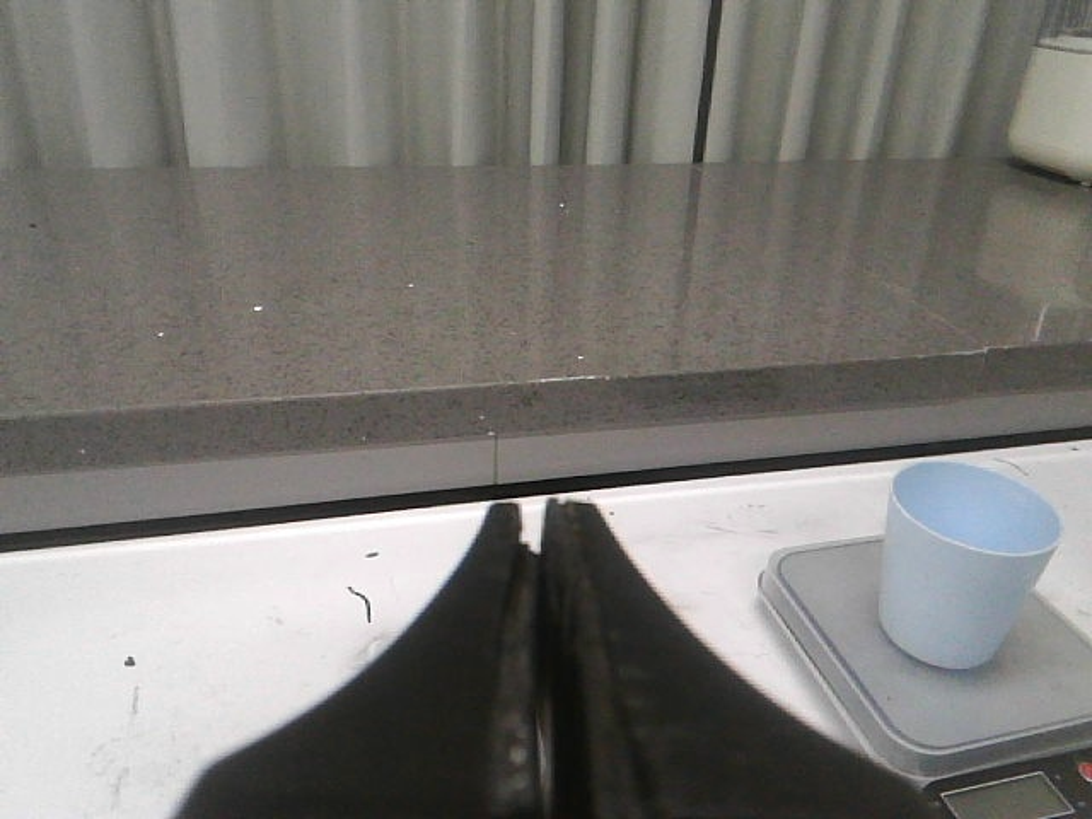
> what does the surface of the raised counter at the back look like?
It's a glossy grey-brown stone look with fine dark speckles and a few white flecks.
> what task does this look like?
Probably weighing something in a cup on a scale
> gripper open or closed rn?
It looks closed or very nearly so, with just a thin gap between the fingertips.
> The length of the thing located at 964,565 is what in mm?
102 millimeters
